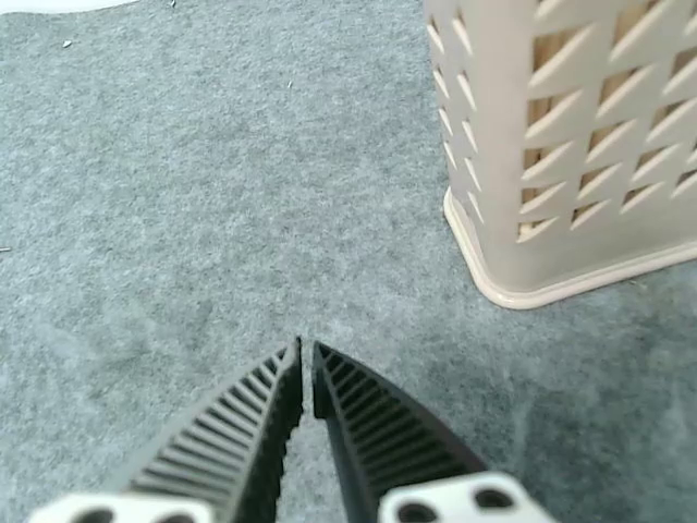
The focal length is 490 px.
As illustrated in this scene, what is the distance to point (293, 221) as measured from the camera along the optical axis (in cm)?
21.4

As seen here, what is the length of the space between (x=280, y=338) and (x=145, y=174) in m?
0.13

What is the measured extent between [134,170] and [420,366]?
0.594 feet

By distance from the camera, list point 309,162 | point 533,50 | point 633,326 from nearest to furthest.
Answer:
1. point 533,50
2. point 633,326
3. point 309,162

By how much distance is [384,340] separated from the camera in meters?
0.18

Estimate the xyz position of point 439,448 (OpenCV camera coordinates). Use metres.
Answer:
(0.018, 0.034, 0.088)

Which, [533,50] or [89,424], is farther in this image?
[89,424]

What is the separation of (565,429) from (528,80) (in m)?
0.10

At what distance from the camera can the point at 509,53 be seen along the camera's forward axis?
0.10m

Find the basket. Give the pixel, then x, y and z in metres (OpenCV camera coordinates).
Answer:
[566, 143], at (0.052, -0.026, 0.114)

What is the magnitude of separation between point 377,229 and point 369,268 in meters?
0.02

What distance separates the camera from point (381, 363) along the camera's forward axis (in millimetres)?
172

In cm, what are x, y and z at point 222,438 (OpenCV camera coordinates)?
(-2.1, 3.3, 9.0)

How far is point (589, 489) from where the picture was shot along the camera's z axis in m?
0.14

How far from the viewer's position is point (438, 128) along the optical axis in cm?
22.4

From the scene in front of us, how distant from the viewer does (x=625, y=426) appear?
0.15 meters

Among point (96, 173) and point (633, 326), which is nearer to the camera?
point (633, 326)

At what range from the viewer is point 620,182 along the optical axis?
0.13 metres
